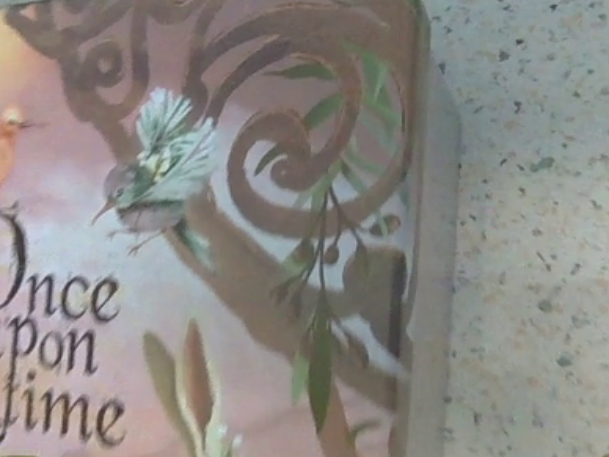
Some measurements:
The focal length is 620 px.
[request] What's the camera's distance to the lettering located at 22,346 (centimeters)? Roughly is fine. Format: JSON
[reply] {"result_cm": 15}
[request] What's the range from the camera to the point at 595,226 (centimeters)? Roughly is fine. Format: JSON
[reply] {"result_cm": 18}
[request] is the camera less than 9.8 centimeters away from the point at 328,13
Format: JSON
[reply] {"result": false}
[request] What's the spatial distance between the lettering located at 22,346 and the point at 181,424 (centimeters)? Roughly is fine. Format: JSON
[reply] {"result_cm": 5}
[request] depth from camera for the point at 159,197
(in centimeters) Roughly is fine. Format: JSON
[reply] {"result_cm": 14}
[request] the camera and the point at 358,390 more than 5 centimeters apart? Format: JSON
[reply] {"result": true}
